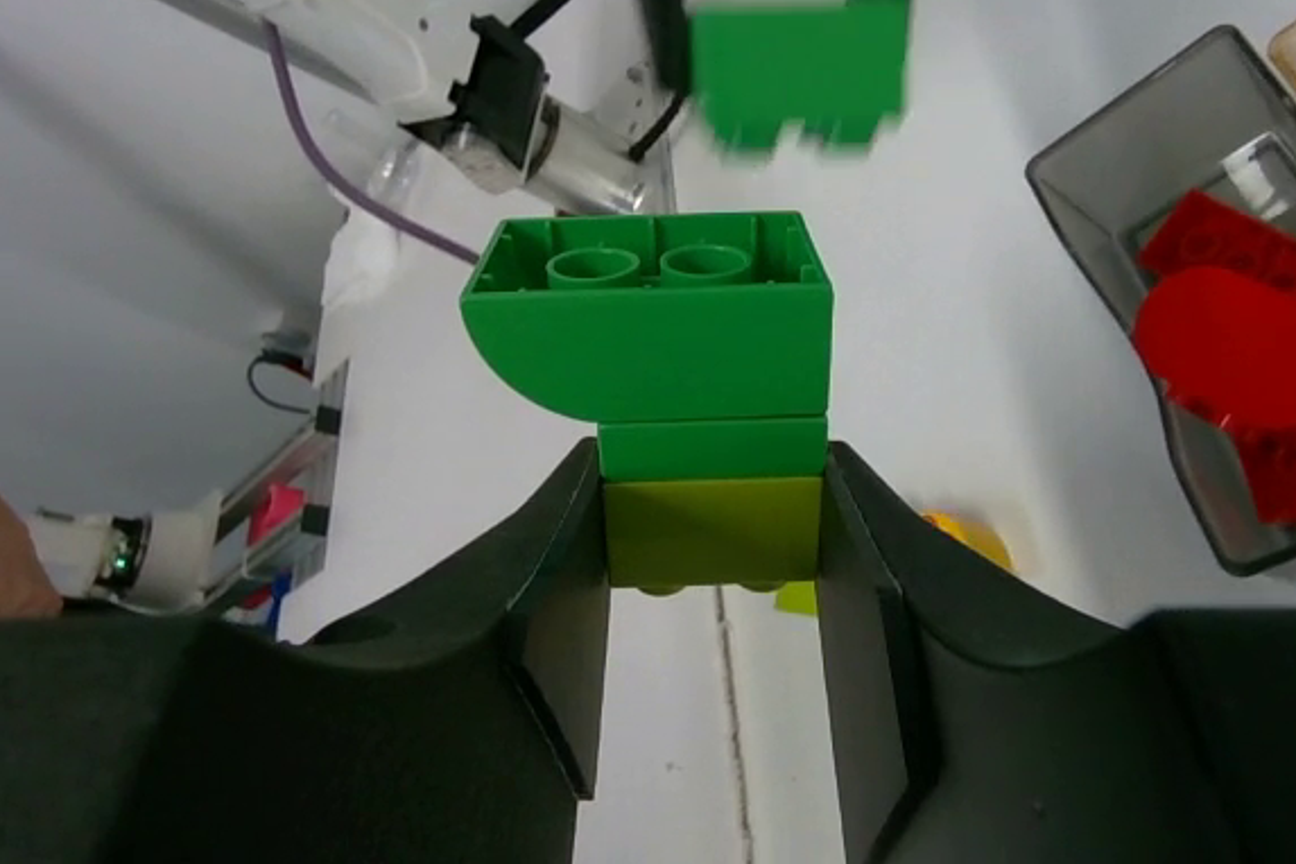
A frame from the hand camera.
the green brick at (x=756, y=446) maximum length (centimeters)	3.1
